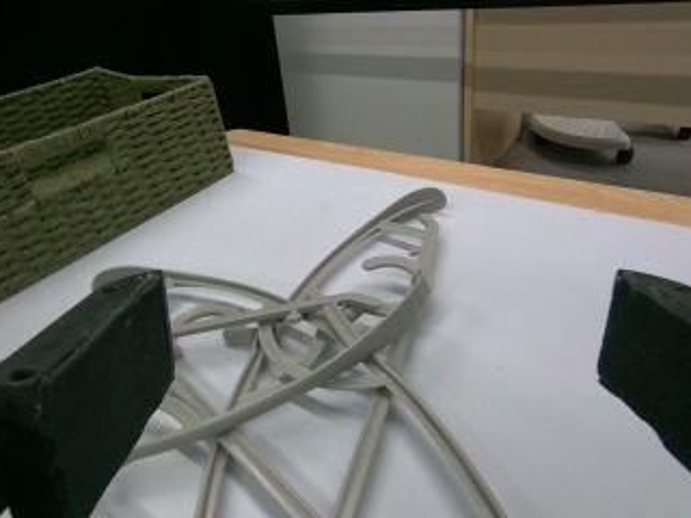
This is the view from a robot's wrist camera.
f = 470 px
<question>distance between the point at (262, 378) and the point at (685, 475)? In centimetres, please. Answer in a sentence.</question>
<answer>Measured point to point, the point at (262, 378) and the point at (685, 475) are 23.5 centimeters apart.</answer>
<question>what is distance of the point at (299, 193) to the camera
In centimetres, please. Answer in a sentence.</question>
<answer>Judging by eye, the point at (299, 193) is 52.2 centimeters from the camera.</answer>
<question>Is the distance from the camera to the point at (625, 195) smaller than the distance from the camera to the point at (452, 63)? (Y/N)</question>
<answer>Y</answer>
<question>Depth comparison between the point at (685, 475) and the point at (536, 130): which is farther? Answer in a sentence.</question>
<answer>Comparing the point at (685, 475) with the point at (536, 130), the object at greater depth is the point at (536, 130).</answer>
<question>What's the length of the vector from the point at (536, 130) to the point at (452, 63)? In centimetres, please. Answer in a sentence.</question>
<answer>The distance separating the point at (536, 130) and the point at (452, 63) is roughly 57.4 centimeters.</answer>
